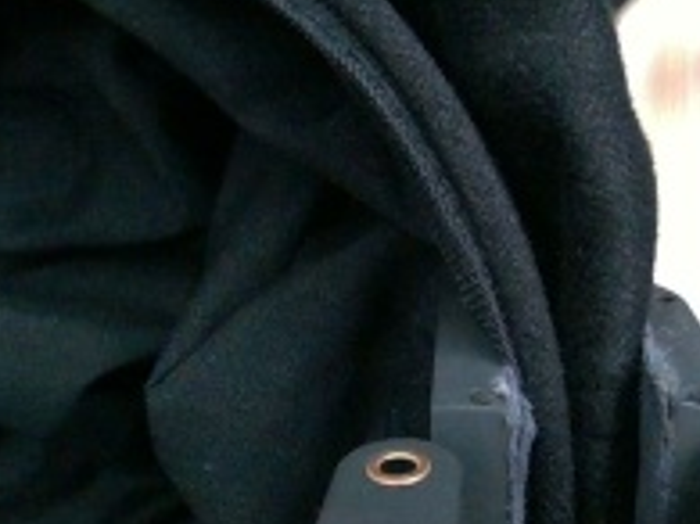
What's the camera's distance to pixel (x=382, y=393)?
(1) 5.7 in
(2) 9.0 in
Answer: (1)
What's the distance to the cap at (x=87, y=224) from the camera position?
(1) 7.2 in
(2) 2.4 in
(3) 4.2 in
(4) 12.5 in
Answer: (1)
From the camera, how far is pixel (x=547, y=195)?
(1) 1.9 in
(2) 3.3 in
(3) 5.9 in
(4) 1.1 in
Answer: (2)
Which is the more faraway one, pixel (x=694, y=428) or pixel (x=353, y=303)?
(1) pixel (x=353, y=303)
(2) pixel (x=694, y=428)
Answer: (1)
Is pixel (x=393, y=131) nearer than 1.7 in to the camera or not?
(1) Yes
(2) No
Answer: (2)
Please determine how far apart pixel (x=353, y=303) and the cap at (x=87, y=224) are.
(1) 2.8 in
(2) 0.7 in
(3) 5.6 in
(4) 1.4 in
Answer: (1)
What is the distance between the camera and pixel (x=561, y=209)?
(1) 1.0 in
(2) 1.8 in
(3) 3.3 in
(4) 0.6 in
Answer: (3)
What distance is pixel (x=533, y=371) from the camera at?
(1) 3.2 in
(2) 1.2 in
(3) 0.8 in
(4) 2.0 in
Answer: (1)
